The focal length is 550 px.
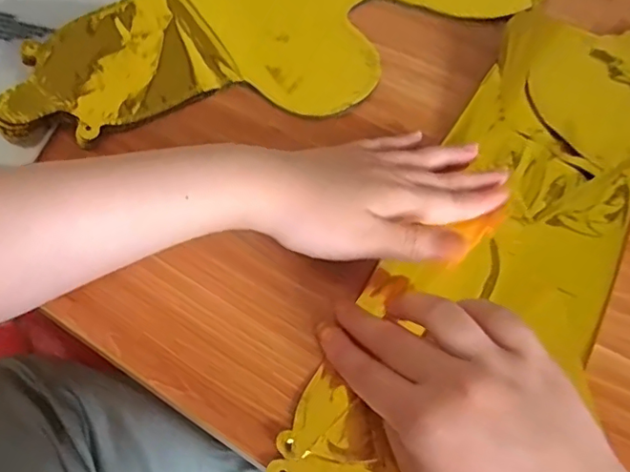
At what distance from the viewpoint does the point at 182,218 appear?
0.971ft

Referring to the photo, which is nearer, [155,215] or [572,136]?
[155,215]

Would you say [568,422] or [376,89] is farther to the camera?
[376,89]

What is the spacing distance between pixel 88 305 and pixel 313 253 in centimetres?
13.6

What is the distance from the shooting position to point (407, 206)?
0.331m

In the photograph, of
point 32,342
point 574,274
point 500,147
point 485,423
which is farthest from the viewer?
point 32,342

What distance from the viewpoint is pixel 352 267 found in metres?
0.351

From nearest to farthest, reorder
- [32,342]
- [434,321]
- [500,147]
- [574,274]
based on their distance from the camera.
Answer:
[434,321], [574,274], [500,147], [32,342]

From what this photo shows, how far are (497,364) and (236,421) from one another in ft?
0.442

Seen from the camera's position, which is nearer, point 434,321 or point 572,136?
point 434,321

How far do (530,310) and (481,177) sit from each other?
0.089m

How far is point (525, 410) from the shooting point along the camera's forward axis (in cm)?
25.5

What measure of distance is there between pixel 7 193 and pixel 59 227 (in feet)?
0.115

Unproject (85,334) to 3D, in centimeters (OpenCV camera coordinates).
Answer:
(-13.5, 5.8, 30.5)

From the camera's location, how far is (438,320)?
283 millimetres

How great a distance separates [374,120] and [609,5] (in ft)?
0.697

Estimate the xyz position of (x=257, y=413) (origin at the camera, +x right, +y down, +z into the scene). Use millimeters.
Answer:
(-32, 98, 298)

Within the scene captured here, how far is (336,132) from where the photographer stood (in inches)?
16.03

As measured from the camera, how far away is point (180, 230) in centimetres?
30.2

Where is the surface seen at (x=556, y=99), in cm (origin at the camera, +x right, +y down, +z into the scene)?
(16.1, -9.2, 42.2)

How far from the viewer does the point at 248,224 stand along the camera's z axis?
1.013 ft

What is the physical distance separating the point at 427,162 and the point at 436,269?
0.070m

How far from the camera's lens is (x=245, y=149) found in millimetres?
319
